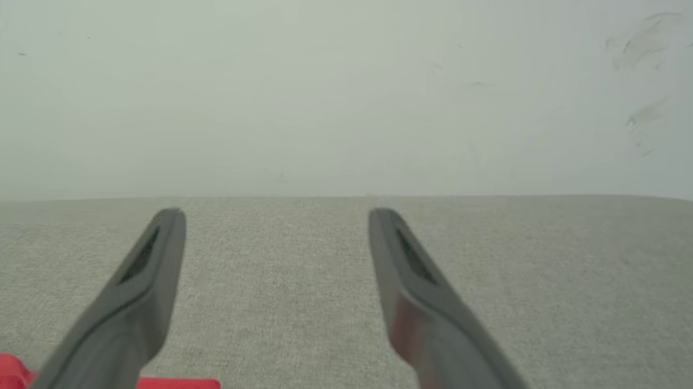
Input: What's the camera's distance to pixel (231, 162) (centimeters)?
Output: 68.7
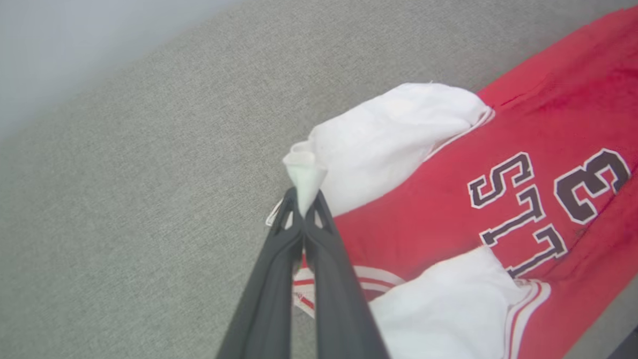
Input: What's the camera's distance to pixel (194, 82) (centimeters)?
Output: 27.4
